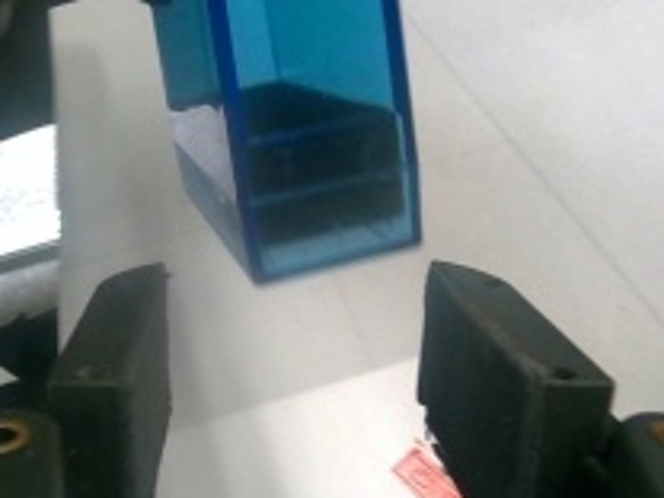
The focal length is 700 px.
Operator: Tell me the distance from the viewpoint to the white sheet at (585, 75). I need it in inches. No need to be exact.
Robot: About 13in.
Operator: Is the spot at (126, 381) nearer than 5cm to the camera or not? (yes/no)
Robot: No.
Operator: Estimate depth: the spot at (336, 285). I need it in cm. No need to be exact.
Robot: About 26cm.
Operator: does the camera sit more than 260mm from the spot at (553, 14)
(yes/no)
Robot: Yes.
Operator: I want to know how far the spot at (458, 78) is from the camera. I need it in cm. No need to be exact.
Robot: About 34cm.
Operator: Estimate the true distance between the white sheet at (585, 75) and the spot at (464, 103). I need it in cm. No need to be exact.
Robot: About 6cm.
